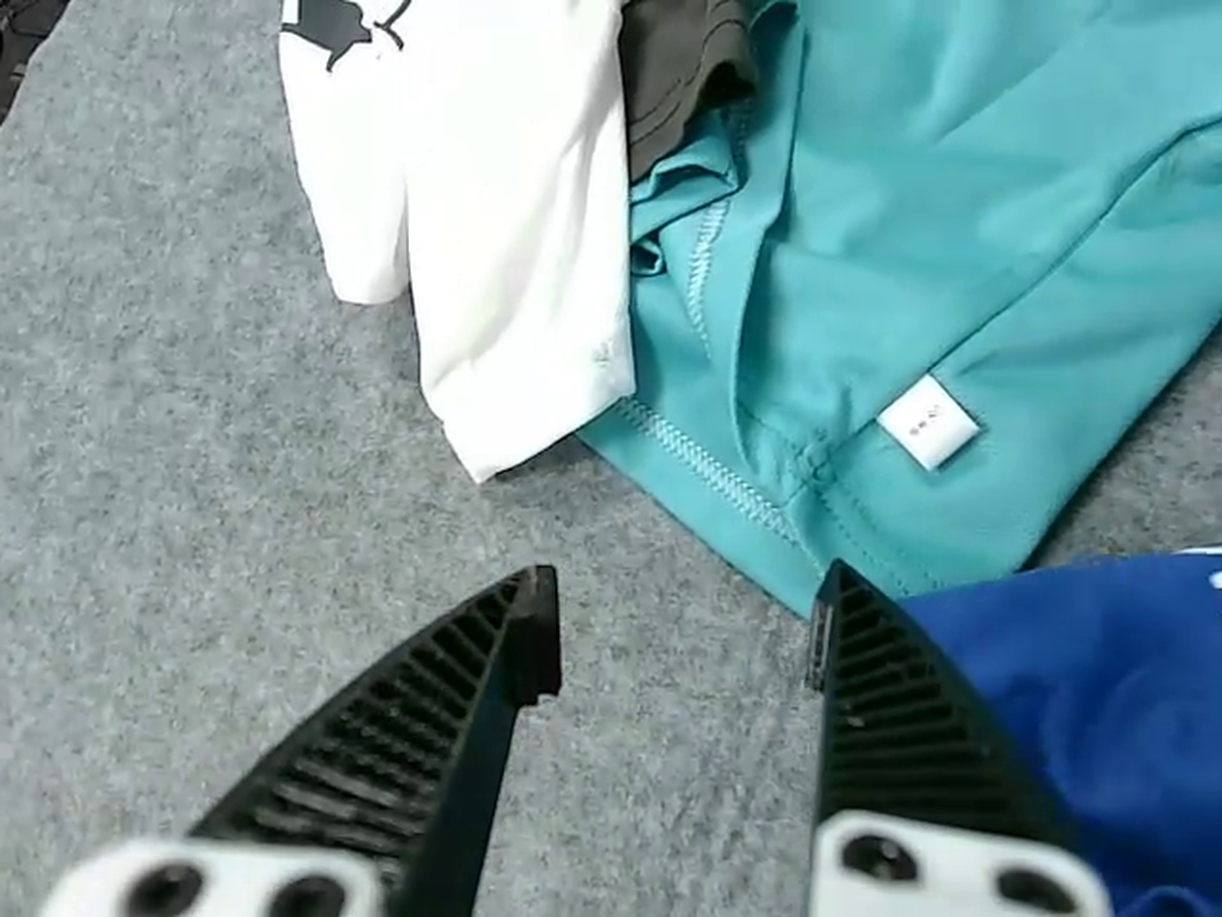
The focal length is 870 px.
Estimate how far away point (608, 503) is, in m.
0.226
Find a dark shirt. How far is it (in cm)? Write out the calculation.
Position in the image: (678, 56)
Edge pixels: (624, 92), (754, 81)
Span in the image = sqrt((754 - 624)^2 + (92 - 81)^2) = 130 px
True span: about 3.7 cm
Distance from the camera = focal length * true span / span in the image = 870 * 3.7 / 130 = 24.8 cm
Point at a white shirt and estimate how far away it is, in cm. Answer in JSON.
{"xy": [476, 190], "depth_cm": 25.0}
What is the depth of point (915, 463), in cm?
19.6
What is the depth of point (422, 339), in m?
0.256
